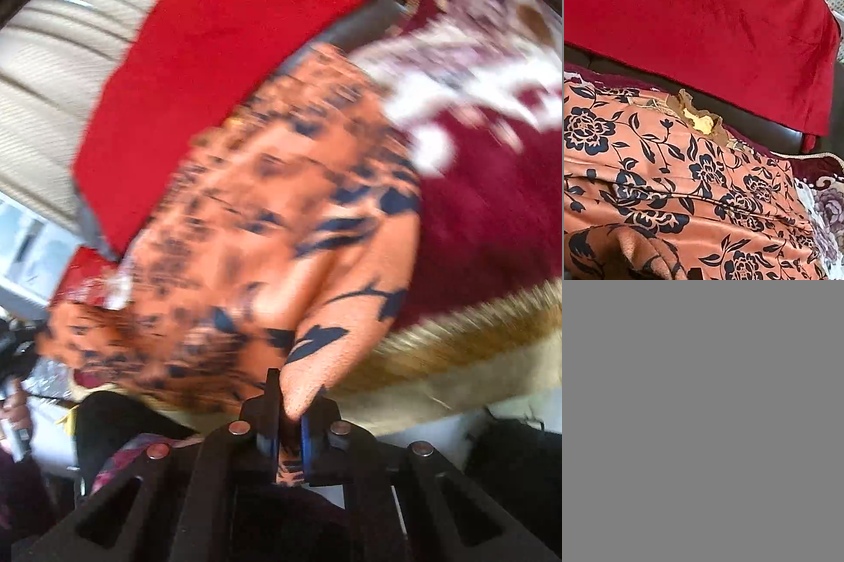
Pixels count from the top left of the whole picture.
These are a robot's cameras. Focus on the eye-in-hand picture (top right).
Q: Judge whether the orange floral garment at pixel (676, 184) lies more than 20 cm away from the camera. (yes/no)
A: Yes.
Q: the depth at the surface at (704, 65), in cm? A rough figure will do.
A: About 61 cm.
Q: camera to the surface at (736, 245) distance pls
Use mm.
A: About 310 mm.
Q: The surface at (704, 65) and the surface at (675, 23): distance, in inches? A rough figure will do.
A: About 5 in.
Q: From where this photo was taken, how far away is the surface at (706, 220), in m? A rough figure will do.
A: About 0.28 m.
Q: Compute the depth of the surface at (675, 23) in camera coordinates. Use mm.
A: About 560 mm.
